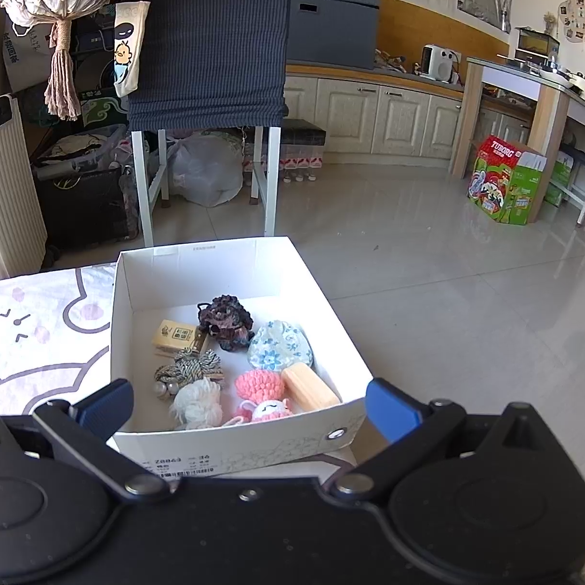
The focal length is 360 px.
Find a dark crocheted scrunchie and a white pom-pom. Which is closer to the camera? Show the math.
Dark crocheted scrunchie: at (225, 320), depth ≈ 49.6 cm
White pom-pom: at (199, 404), depth ≈ 39.8 cm
Compare the depths: 39.8 < 49.6
Answer: white pom-pom
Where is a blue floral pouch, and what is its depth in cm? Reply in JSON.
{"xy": [280, 346], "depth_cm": 48.8}
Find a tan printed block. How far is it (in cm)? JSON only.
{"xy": [175, 337], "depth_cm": 49.8}
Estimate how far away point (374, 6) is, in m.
1.174
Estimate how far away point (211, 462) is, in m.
0.335
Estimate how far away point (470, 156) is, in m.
1.738
